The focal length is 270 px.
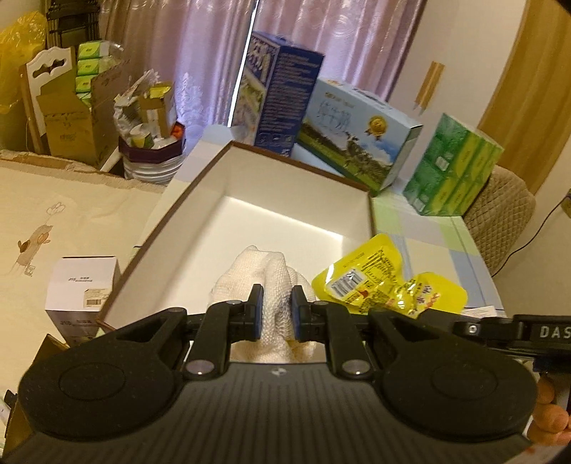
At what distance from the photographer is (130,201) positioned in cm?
77.9

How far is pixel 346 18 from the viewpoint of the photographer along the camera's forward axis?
1056 mm

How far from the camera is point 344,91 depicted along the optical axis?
0.56 metres

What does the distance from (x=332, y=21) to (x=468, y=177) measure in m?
1.10

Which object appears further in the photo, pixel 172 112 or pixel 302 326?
pixel 172 112

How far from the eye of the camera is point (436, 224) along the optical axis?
24.85 inches

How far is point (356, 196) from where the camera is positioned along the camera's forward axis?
1.428ft

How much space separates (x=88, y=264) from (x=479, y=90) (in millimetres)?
1145

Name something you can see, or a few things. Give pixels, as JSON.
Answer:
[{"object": "white cloth", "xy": [264, 275]}]

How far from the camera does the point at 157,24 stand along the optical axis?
3.523 ft

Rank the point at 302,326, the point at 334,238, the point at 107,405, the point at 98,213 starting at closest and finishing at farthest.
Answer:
the point at 107,405, the point at 302,326, the point at 334,238, the point at 98,213

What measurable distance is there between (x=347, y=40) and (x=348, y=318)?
4.940 ft

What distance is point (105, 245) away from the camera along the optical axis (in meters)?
0.64

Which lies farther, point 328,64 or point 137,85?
point 328,64

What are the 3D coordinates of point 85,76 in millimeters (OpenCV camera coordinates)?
(-903, -698, 847)

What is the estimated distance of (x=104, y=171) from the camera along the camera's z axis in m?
0.85

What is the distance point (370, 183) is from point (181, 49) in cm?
133.0

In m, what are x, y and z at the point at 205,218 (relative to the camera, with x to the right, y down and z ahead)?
(-0.120, -0.013, 0.421)
